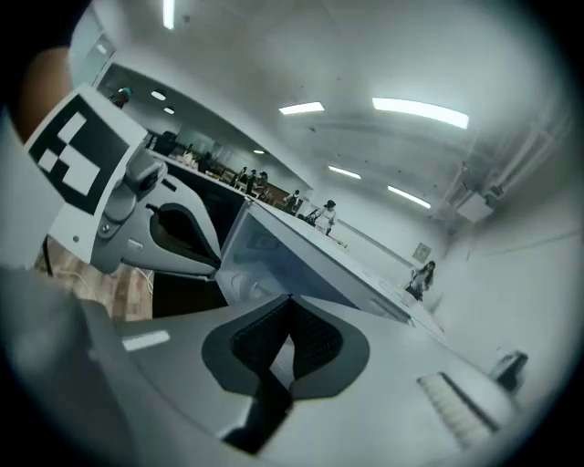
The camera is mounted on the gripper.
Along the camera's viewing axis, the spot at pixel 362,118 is two hundred twenty-eight centimetres out.
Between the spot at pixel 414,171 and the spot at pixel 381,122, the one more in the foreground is the spot at pixel 381,122.
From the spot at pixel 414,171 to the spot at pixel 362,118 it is one hundred eighty-one centimetres.
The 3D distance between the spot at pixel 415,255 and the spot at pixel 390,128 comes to three hundred fifty-nine centimetres.
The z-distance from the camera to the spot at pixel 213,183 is twenty-four centimetres.
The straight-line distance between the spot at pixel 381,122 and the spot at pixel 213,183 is three hundred thirty-seven centimetres.
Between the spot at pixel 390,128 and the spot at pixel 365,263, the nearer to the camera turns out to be the spot at pixel 390,128.
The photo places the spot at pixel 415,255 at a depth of three hundred thirty-five centimetres.
